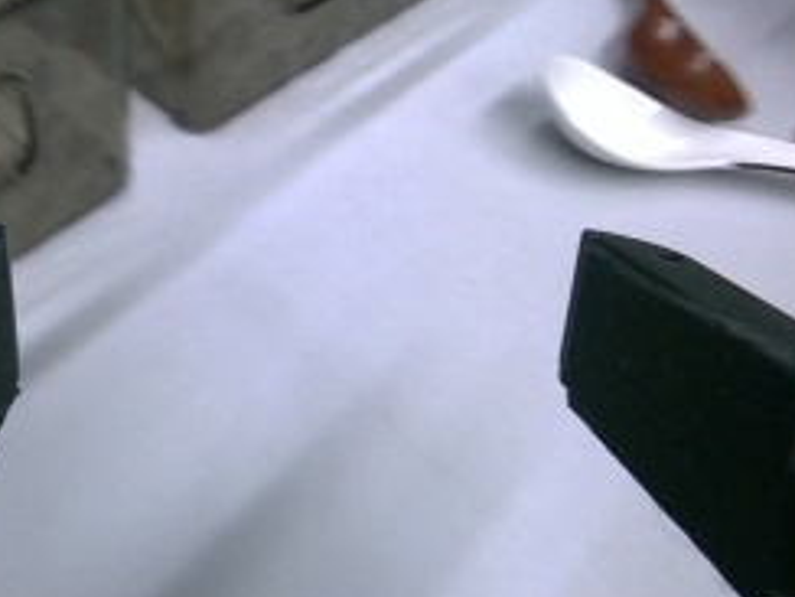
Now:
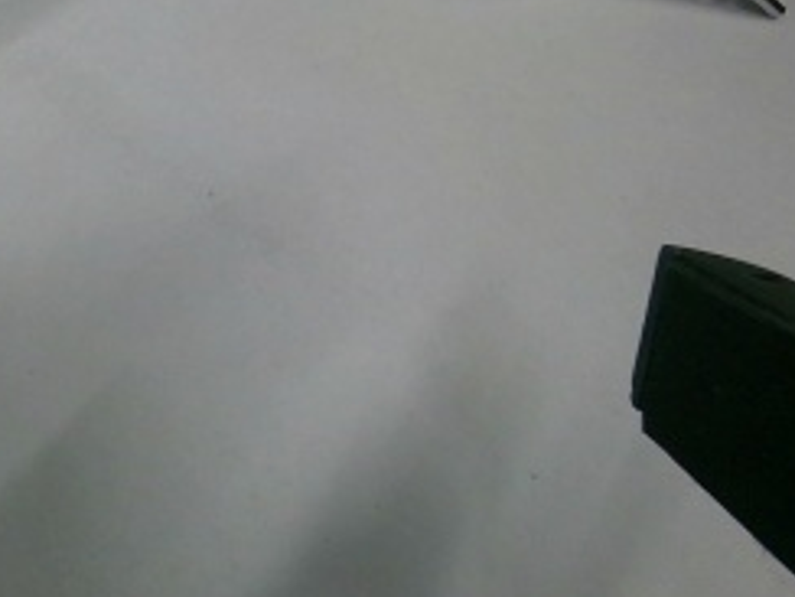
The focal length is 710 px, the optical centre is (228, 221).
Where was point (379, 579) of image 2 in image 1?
out of view
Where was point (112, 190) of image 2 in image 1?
[303, 407]
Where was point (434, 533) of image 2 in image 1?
out of view
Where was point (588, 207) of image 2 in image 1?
hidden
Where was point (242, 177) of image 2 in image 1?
[413, 397]
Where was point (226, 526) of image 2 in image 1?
out of view
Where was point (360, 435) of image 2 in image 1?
out of view
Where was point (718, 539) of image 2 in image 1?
out of view
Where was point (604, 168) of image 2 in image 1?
hidden
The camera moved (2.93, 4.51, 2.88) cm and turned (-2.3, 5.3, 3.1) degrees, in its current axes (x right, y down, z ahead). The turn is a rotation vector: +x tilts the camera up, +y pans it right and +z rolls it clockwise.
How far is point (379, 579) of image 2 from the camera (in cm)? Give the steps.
Same point in image 1: out of view, so can't triangulate
Depth by eye: about 11.2 cm
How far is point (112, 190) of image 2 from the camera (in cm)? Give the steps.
Same point in image 1: (303, 407)
Lens distortion: small
Without the rotation = (303, 407) rotated by (2.3, -5.3, -3.1) degrees = (246, 373)
Parallax in y = 373 - 190 = 183 px
Pixels from centre = 373 - 221 = 152 px
Depth = (focal length * move down - pixels from centre * move ahead) / parallax = (710 * 4.51 - 152 * 2.88) / 183 = (3202.1 - 437.76) / 183 = 2764.34 / 183 = 15.1 cm
